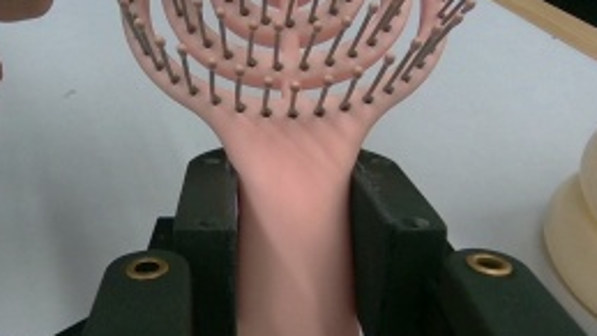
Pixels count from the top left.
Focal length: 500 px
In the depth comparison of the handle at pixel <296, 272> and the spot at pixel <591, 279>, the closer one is the handle at pixel <296, 272>.
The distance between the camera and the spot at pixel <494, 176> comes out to 28.2 cm.
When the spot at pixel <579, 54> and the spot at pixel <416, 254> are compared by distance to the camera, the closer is the spot at pixel <416, 254>.
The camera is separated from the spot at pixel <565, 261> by 22.0 cm.
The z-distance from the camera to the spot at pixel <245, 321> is 9.2 cm.
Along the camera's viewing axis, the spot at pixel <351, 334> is 9.4 cm out.
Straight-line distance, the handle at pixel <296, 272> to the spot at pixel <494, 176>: 21.7 cm.
